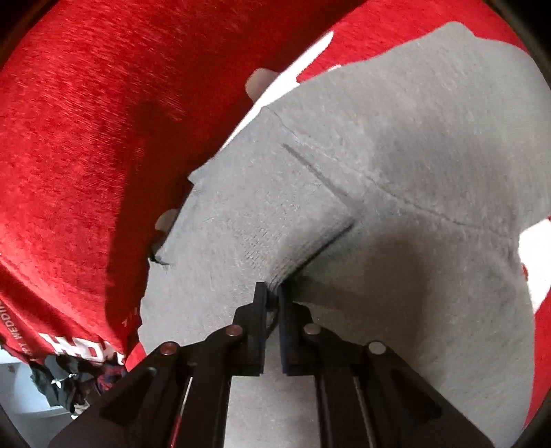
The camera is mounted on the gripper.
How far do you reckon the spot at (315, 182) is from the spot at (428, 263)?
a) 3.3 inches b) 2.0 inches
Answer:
a) 3.3 inches
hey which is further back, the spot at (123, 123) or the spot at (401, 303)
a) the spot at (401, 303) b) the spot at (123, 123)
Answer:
b) the spot at (123, 123)
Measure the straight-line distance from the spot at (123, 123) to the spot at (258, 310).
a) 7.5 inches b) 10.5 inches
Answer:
a) 7.5 inches
